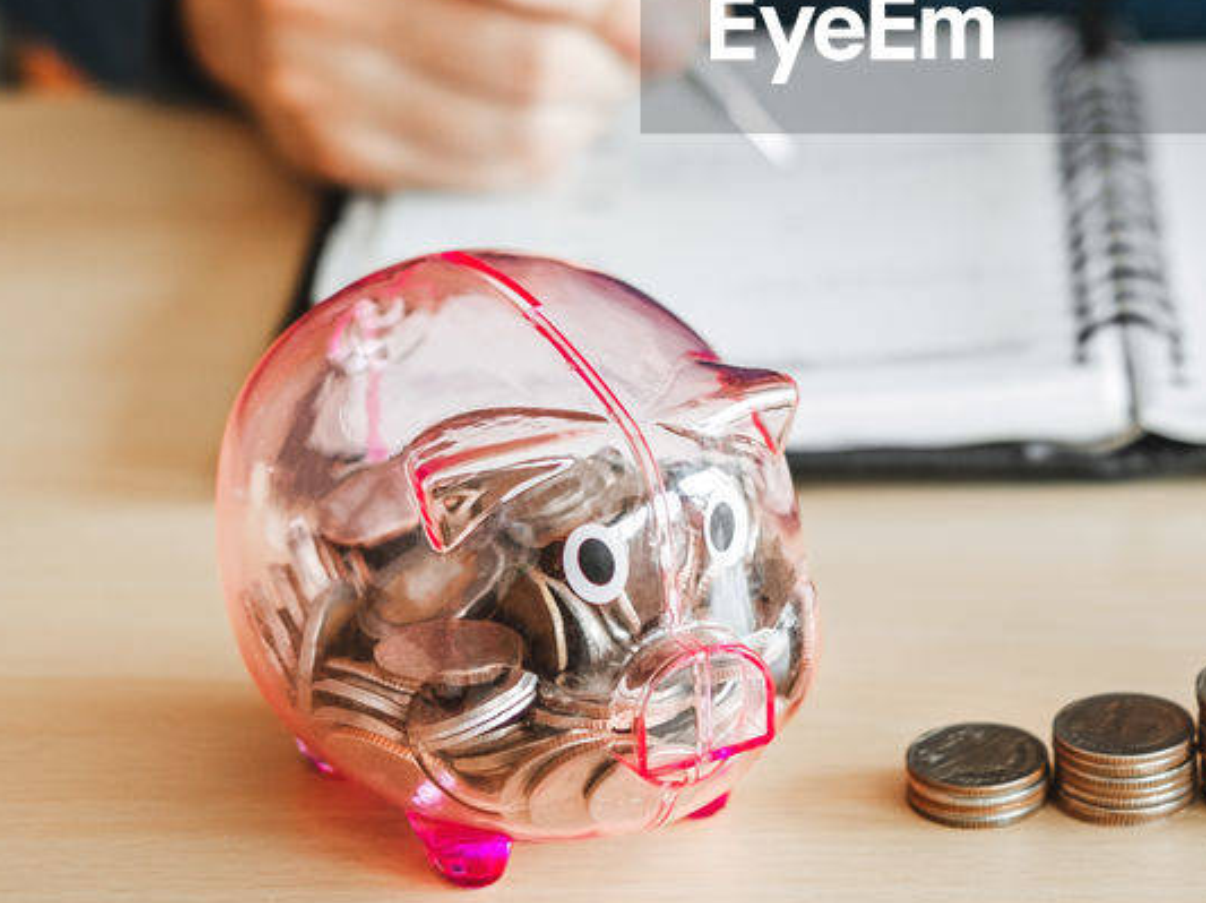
- What's the depth of the transparent piggy bank at (517, 551) in this frame (cm)? Number only.
= 70
- Distance of point (842, 496) from the lens (cm)? Number only.
= 85
- If I'm looking through this camera, how far away is point (960, 514) (cm)? Number only.
= 84
- Tell me the distance from the viewpoint to point (541, 218). Answer in cm. Number only.
= 95
- What's the depth of point (435, 184) in this frame (cm)? Number only.
= 97
- Please determine how far apart the transparent piggy bank at (517, 551) and point (435, 184) are. Answer in cm. Number only.
= 28
